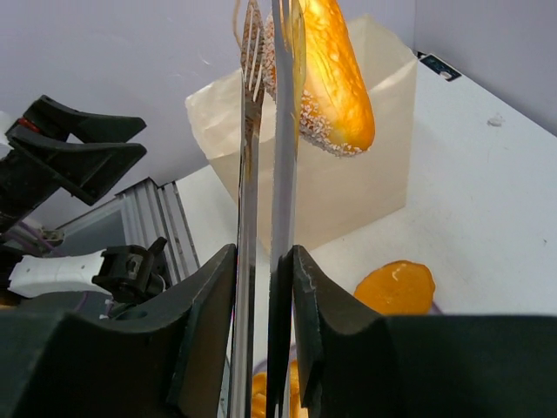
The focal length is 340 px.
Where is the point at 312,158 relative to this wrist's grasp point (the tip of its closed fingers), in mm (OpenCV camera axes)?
(47, -83, 264)

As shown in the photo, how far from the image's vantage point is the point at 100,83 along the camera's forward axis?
638mm

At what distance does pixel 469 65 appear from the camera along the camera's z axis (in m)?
0.733

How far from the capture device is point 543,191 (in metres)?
0.567

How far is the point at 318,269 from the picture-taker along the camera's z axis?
0.370 feet

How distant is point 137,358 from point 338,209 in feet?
1.646

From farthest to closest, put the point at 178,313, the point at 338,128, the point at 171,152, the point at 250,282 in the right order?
the point at 171,152 → the point at 338,128 → the point at 250,282 → the point at 178,313

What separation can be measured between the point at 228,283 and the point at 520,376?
0.341 feet

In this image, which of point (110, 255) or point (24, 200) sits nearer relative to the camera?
point (24, 200)

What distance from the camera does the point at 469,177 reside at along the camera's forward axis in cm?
61.8

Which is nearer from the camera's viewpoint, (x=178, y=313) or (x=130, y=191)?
(x=178, y=313)

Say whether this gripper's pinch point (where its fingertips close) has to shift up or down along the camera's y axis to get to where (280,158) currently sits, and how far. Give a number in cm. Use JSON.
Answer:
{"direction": "up", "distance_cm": 3.9}

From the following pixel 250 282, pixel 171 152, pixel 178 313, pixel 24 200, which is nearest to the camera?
pixel 178 313

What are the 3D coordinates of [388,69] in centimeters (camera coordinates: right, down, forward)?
(13.6, -17.9, 41.9)

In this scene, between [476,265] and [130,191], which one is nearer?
[476,265]

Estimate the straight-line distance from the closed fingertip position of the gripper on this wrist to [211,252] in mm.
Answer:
549

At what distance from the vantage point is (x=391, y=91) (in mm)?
381

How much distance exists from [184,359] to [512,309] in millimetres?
559

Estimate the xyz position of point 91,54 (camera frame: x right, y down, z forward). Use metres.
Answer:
(-0.333, -0.284, 0.599)

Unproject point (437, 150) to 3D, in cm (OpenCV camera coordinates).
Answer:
(31.3, -12.6, 66.8)

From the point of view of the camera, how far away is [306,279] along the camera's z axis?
0.102m

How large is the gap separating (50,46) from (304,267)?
67.4 centimetres

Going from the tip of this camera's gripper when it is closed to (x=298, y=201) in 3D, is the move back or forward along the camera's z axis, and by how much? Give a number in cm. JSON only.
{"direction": "forward", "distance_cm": 33.0}

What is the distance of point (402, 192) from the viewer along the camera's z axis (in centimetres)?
57.7

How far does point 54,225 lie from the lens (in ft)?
2.707

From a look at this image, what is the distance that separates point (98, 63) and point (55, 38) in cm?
7.1

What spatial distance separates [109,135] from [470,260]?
0.564 m
